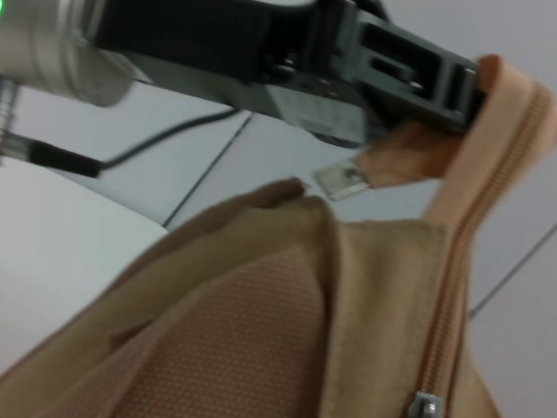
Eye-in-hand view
(1) what is distance of point (481, 310) to the camera
(Unit: cm)
Solution: 53.0
(2) What's the depth to point (397, 11)? (Unit: cm)
Solution: 73.3
(3) How far off is point (522, 54) from whoever took this picture? (Unit: cm)
Solution: 60.0
(4) which of point (173, 138) and point (478, 281) does the camera see from farther away
Solution: point (173, 138)
(5) Please report the distance between the lens and point (67, 213). (Unit: cm)
Solution: 68.8
(6) For this image, determine the depth of point (553, 361). (Unit: cm)
Solution: 48.6
(7) Please determine how far apart point (481, 310) and point (397, 11) are. (Unit: cm)
Solution: 37.8
